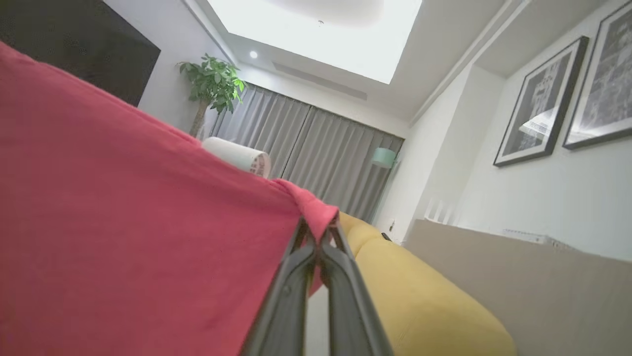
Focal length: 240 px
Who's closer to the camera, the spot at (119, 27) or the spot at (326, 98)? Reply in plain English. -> The spot at (119, 27), by the look of it.
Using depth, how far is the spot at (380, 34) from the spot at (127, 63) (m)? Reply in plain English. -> Roughly 2.44 meters in a straight line.
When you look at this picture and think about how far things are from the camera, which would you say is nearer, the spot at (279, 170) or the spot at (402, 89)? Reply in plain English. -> The nearer one is the spot at (402, 89).
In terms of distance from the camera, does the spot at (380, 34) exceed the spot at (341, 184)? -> No
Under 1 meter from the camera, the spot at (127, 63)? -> No
